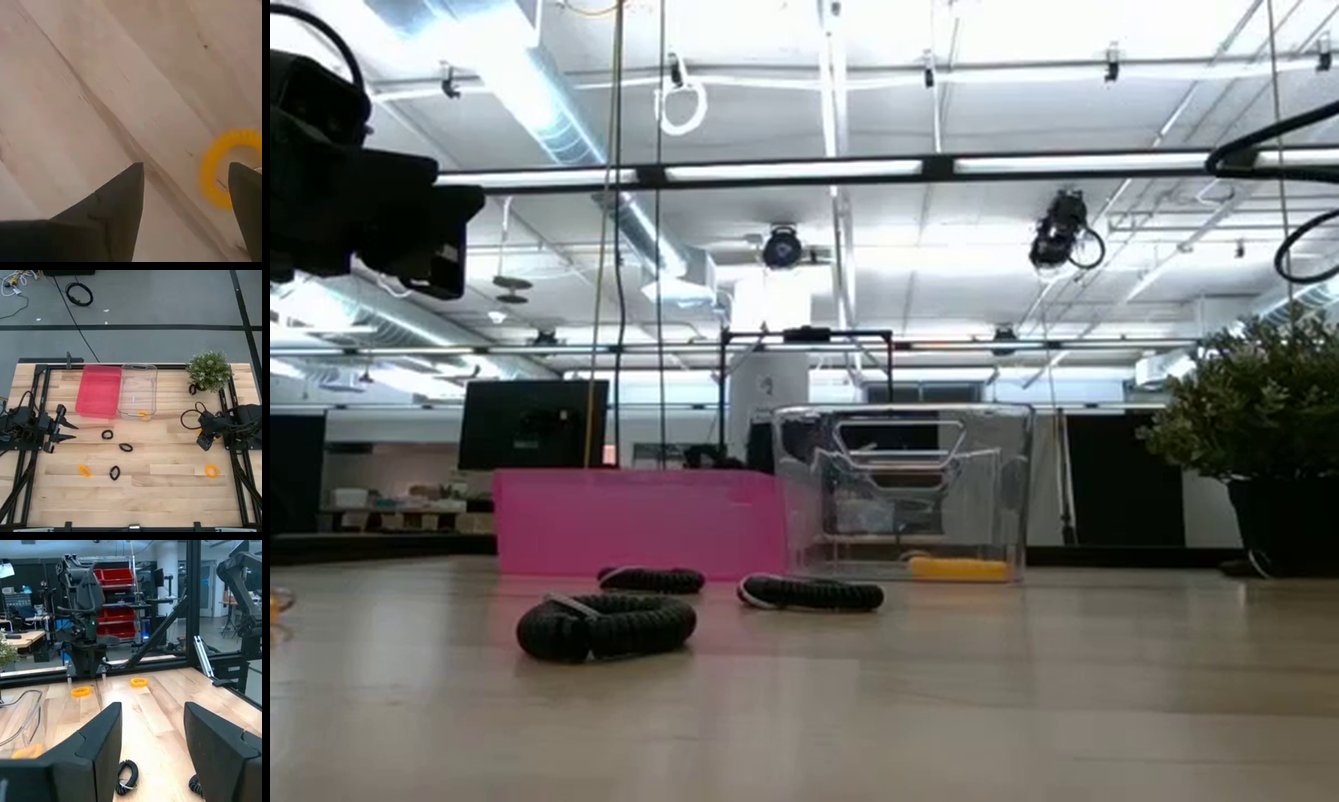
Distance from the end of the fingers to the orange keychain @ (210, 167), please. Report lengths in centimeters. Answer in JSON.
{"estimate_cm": 6.3}

